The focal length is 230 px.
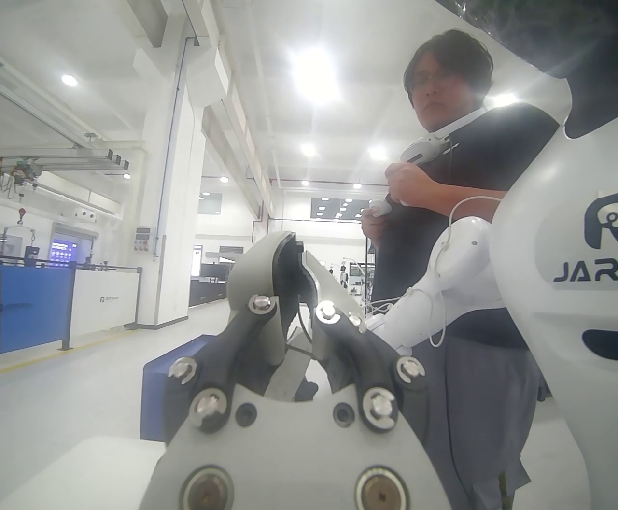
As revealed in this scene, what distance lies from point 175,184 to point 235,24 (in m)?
4.05

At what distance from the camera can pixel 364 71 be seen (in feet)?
18.39

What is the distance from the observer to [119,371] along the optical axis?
2.37 metres

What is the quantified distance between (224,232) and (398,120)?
6571mm

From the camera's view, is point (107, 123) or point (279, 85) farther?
point (279, 85)

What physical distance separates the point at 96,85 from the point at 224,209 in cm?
469.3

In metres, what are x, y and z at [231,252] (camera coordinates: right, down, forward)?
(-2.452, -0.078, 8.128)

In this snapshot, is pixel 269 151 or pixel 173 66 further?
pixel 269 151

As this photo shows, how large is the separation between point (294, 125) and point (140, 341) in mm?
6950

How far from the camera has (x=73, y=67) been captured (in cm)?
372.4

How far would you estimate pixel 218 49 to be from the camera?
204.89 inches

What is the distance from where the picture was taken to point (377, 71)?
5.55 m

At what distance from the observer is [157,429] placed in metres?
0.63

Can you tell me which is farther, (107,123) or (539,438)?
(107,123)

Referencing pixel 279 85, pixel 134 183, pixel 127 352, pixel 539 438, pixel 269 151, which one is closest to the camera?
pixel 539 438

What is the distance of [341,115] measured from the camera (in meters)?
6.67

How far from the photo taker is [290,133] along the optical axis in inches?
293.70

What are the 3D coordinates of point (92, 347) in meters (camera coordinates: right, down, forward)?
(-2.873, 1.285, 3.019)

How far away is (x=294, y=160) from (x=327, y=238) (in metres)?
3.14

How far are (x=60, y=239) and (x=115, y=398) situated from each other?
487.3 centimetres

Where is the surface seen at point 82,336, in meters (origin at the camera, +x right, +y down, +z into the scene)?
(-3.364, 1.253, 3.349)

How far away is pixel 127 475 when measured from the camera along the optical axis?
1.461 ft

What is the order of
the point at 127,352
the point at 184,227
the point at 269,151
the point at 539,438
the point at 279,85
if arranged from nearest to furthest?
the point at 539,438
the point at 127,352
the point at 184,227
the point at 279,85
the point at 269,151
